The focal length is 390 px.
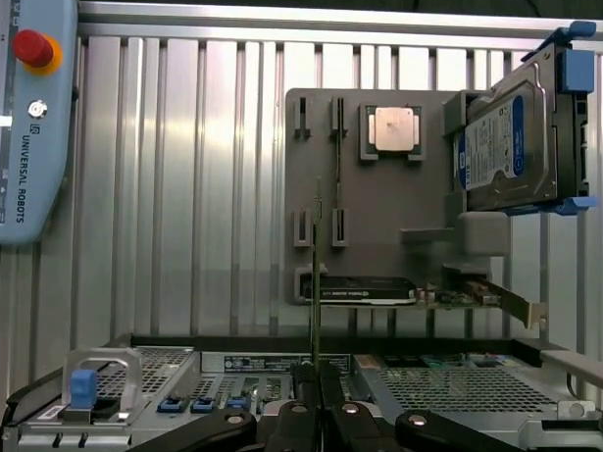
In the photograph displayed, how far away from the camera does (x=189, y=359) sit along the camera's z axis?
0.341 meters

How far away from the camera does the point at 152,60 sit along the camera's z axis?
393mm

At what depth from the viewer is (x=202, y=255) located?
386mm

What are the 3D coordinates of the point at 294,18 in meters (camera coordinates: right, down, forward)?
(-0.007, -0.215, 0.401)

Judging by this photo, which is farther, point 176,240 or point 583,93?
point 176,240

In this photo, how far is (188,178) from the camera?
15.32 inches

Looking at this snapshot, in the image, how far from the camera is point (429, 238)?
1.039 feet

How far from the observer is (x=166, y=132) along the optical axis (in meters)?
0.390

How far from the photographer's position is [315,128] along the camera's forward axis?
1.274ft

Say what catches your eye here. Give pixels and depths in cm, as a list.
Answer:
- pale blue teach pendant (28, 140): 34.6 cm

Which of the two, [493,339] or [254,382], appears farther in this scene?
[493,339]

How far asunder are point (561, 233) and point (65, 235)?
20.02 inches

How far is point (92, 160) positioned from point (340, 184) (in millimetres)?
250

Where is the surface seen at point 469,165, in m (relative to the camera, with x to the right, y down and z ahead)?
(0.153, -0.055, 0.352)

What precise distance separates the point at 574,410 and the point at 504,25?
1.221 feet

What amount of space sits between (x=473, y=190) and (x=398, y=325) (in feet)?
0.492

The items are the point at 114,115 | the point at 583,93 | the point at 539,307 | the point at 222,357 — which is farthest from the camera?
the point at 114,115

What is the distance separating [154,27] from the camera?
0.394m
